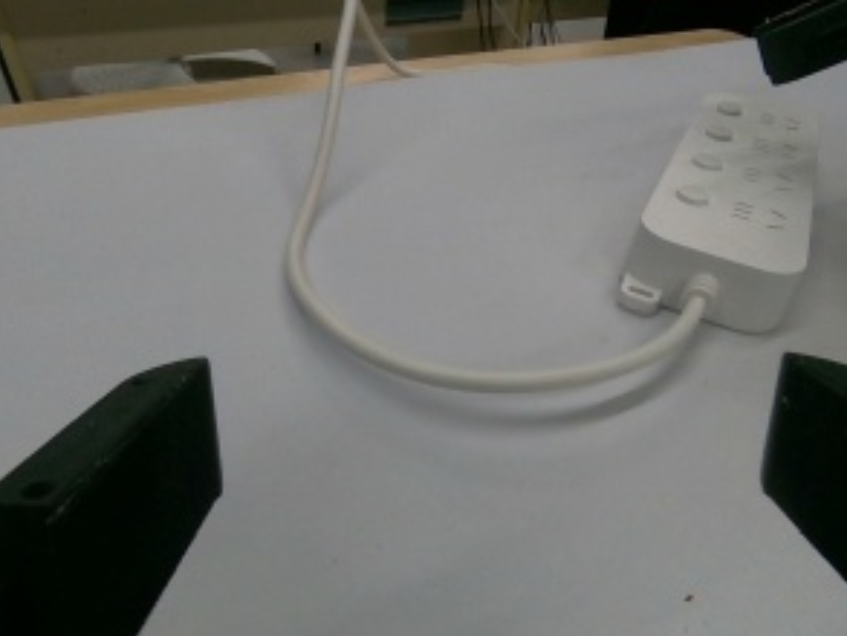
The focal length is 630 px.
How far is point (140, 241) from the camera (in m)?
0.28
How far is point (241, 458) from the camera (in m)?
0.20
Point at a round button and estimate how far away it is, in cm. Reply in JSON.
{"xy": [692, 195], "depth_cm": 27.8}
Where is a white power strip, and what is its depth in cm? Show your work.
Pixel: (729, 206)
Opposite edges: (656, 191), (807, 241)
Span in the image = √((807 − 656)² + (241 − 191)²) = 159 px
Actual span ≈ 6.5 cm
Distance = focal length × actual span / span in the image = 630 × 6.5 / 159 = 25.8 cm
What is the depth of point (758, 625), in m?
0.17
